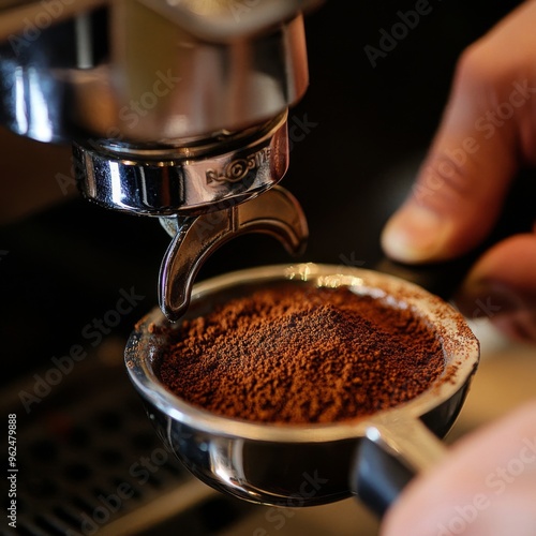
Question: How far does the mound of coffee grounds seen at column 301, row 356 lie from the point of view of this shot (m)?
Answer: I'd estimate 0.252 m.

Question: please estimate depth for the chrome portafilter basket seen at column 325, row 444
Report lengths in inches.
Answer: Close to 9.0 in.

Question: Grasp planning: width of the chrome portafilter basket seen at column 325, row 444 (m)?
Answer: My estimate is 0.060 m.

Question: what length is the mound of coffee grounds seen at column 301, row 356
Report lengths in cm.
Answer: It comes to about 5.8 cm.

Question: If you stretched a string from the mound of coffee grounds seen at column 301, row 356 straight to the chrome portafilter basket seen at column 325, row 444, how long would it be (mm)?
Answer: Estimated: 28 mm.

